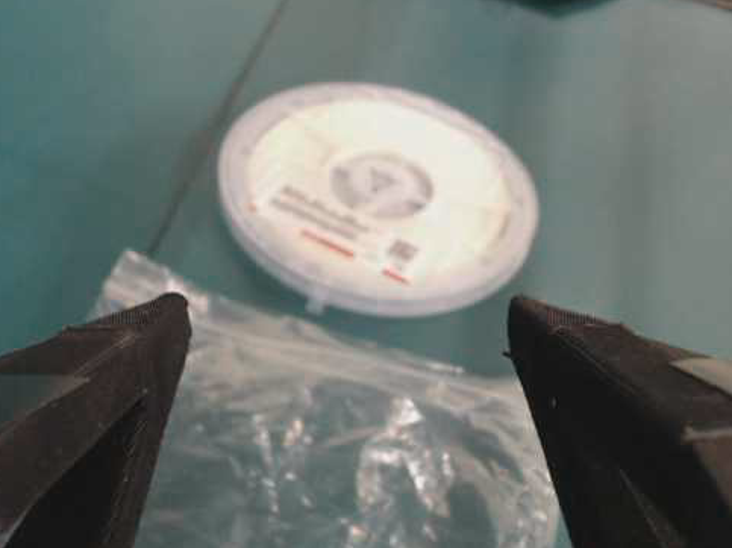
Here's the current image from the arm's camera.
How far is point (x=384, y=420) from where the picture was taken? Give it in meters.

Somewhere near 0.441 m.

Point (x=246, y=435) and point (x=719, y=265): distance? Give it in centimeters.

roughly 29.3 cm

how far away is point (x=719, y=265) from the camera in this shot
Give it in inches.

Looks like 21.6 in.

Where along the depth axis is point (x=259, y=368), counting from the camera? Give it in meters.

That's 0.449 m.

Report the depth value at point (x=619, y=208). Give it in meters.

It's about 0.568 m away.

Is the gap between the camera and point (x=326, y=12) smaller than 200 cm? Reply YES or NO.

YES

